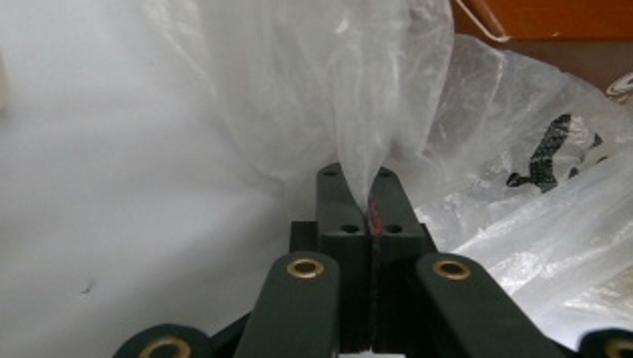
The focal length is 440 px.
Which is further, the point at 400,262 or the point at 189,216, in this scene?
the point at 189,216

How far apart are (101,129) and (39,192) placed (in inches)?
0.80

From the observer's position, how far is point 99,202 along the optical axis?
0.313ft

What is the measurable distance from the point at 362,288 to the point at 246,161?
3.9 cm

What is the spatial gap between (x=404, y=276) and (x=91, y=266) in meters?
0.063

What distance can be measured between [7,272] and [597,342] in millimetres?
100

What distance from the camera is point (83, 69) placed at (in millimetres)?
110

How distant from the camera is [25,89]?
0.335ft

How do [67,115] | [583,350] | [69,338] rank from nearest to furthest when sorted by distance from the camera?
[583,350] < [69,338] < [67,115]

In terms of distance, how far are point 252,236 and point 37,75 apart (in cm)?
6.6

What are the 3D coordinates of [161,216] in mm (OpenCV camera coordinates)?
(-35, 8, 99)

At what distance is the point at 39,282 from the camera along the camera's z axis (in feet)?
0.276

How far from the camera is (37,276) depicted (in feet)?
0.277

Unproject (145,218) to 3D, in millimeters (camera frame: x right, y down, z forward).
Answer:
(-38, 9, 97)

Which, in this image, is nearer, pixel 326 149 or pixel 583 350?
pixel 583 350

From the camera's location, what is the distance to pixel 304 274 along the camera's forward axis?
6.8 cm

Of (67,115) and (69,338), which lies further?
(67,115)

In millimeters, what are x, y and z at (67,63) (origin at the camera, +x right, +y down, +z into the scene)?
(-63, -29, 109)

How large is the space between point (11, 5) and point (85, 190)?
5.8 centimetres

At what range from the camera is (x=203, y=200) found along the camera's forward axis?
0.104 metres

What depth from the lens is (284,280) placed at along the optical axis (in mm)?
67

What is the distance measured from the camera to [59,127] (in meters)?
0.100

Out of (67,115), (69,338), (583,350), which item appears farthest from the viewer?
(67,115)
